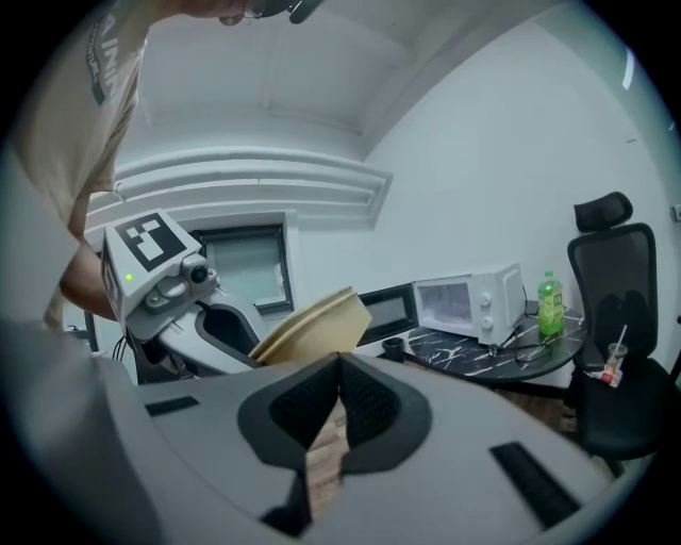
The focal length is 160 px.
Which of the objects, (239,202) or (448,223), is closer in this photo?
(448,223)

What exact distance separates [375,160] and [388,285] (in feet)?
4.934

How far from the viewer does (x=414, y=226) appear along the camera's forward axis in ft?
4.554

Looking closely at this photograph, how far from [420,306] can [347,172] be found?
1.381 m

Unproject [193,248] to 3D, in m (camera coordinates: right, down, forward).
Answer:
(-0.145, -0.023, 0.124)

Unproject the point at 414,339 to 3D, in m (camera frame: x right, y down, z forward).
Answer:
(0.330, 0.304, 0.658)

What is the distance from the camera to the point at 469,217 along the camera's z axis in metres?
0.933

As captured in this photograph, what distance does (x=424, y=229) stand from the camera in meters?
1.301

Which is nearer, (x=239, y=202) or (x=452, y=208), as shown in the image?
(x=452, y=208)

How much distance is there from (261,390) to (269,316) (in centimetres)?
165.7

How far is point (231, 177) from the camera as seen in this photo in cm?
102.7

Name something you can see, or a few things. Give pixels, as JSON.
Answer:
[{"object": "dark marble table", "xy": [500, 351]}, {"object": "white microwave", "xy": [469, 303]}, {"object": "green bottle", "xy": [549, 302]}]

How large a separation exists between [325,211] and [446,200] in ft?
3.866

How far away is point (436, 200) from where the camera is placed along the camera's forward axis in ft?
3.732

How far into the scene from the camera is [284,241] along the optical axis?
155.8 centimetres

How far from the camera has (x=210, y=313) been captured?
0.128 metres

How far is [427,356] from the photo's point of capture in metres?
0.490

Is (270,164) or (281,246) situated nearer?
(270,164)
